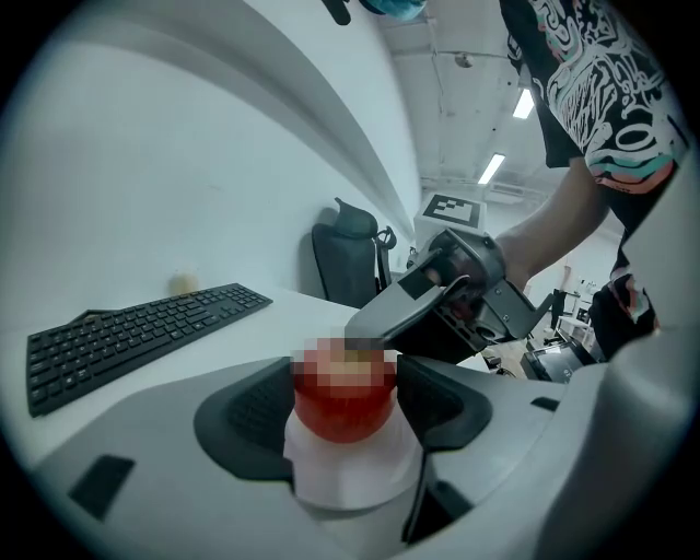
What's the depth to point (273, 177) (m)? 0.485 meters from the camera.
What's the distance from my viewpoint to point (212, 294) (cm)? Roughly 29.5 centimeters from the viewpoint.
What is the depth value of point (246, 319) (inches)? Maybe 11.4 inches.
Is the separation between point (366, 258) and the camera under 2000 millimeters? Yes.
